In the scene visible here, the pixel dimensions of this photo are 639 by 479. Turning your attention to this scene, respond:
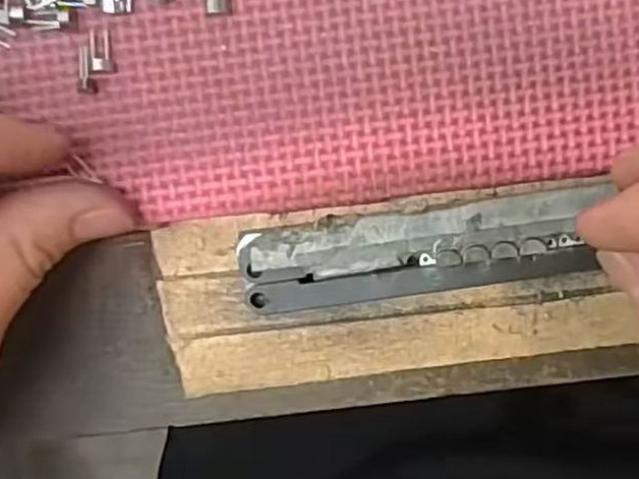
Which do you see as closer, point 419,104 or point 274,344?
point 419,104

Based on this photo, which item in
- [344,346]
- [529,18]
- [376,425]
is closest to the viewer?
[529,18]

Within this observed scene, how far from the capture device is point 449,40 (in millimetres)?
187

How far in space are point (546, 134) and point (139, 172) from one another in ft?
0.362

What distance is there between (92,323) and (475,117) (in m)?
0.128

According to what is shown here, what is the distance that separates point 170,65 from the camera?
0.198 meters

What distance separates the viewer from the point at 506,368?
0.671 feet

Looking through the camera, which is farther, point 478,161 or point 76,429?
point 76,429

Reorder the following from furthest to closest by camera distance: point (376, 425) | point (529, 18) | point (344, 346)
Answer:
1. point (376, 425)
2. point (344, 346)
3. point (529, 18)

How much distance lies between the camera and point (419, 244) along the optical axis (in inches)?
6.91

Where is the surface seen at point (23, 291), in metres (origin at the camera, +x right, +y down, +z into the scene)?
(-0.070, 0.013, 0.188)

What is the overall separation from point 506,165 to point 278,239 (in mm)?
64

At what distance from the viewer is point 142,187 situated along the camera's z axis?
20.2 centimetres

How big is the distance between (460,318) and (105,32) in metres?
0.125

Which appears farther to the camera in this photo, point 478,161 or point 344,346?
point 344,346

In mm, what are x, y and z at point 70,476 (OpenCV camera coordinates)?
(-309, 304, 967)

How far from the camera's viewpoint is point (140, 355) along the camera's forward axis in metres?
0.224

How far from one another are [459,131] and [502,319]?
5.7cm

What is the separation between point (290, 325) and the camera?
0.212 meters

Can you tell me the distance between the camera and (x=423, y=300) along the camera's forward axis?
0.677ft

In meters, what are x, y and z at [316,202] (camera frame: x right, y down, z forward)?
(0.001, -0.010, 0.197)

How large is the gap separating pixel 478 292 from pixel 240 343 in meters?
0.072

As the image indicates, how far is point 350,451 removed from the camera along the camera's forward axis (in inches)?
12.61
